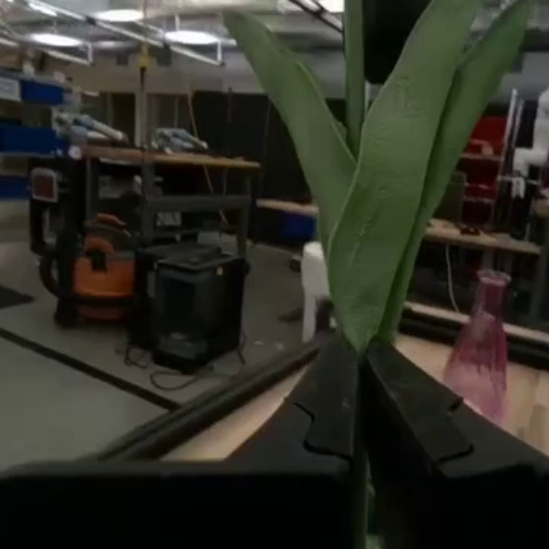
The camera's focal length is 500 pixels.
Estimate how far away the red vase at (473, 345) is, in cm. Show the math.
Real size ≈ 4.9 cm
Opposite edges: (456, 345), (504, 347)
Size in the image = √((504 − 456)² + (347 − 345)²) = 48 px
Distance = focal length × real size / size in the image = 500 × 4.9 / 48 = 51.0 cm
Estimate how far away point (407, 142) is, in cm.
10.7
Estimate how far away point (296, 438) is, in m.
0.063
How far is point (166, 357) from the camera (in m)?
2.456
